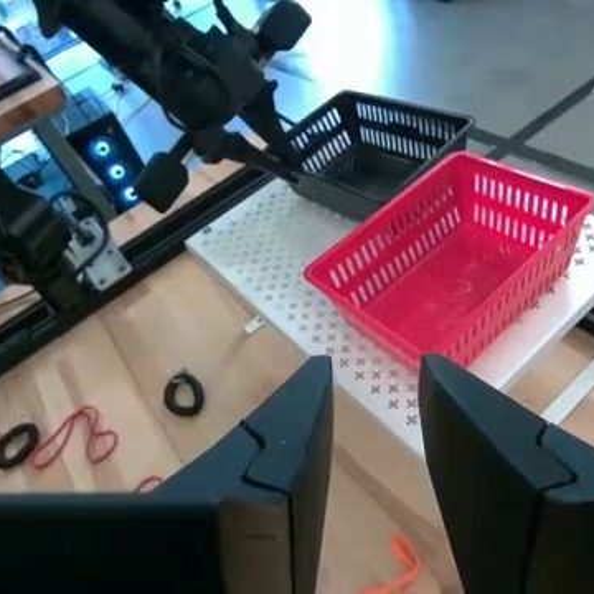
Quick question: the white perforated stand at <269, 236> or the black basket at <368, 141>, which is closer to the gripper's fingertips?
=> white perforated stand
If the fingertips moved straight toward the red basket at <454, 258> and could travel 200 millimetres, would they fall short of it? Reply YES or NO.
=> YES
